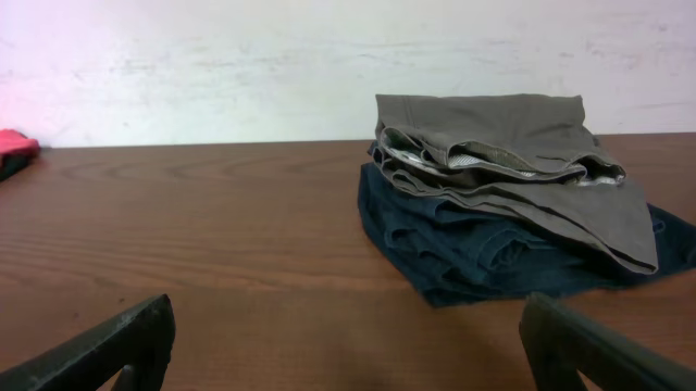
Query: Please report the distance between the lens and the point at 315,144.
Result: Roughly 617 millimeters.
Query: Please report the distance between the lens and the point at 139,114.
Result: Roughly 633 millimeters.
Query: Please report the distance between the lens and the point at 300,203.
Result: Roughly 461 millimeters.
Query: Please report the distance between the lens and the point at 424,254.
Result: Roughly 315 millimeters.
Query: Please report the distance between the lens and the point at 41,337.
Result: Roughly 304 millimeters.
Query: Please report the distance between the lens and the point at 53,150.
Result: Roughly 671 millimeters.
